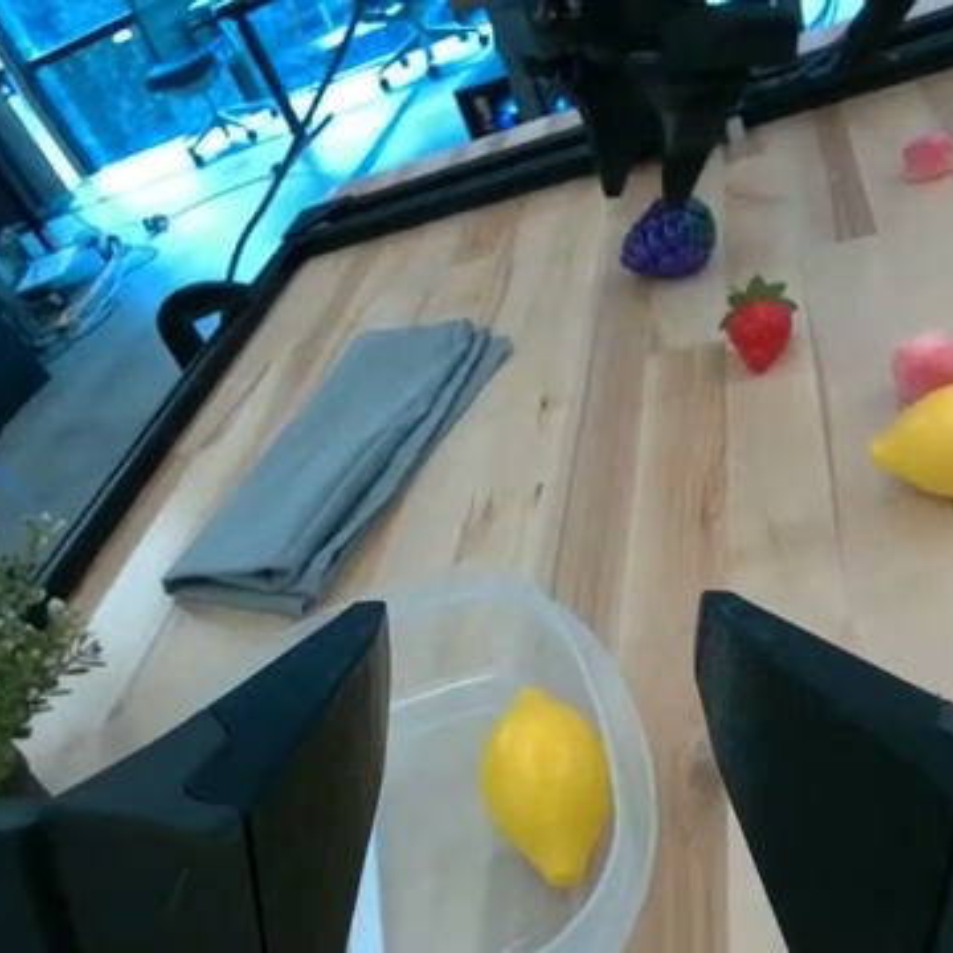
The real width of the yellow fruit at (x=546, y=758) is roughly 0.044 m.
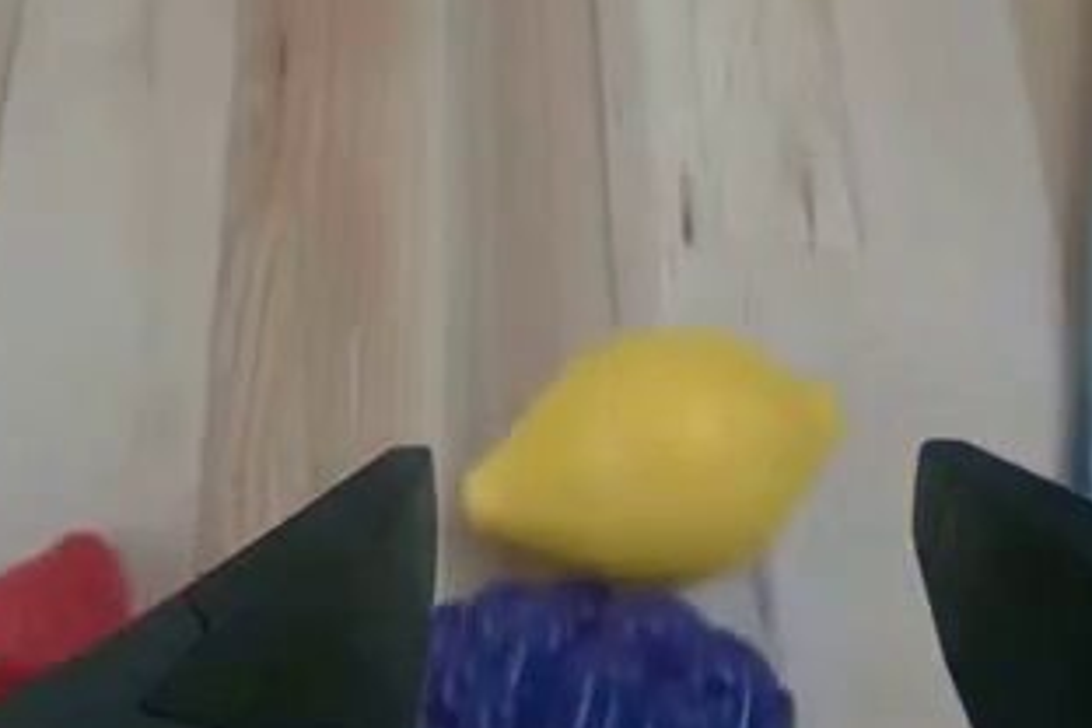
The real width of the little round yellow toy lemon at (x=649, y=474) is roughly 0.044 m.
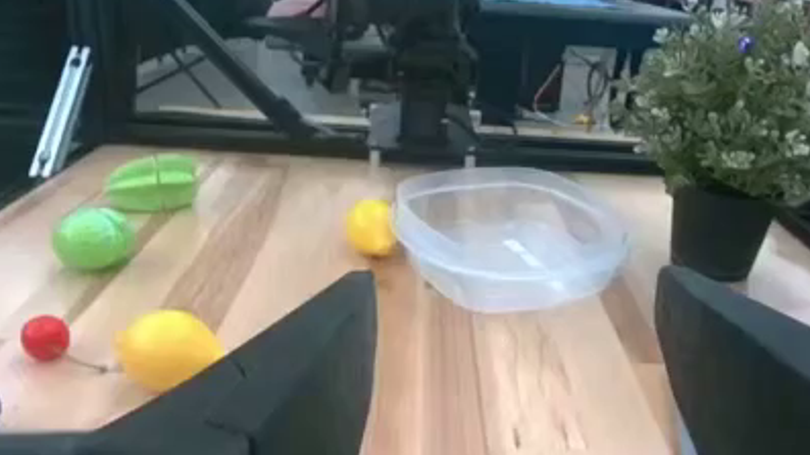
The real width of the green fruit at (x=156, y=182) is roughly 0.047 m.
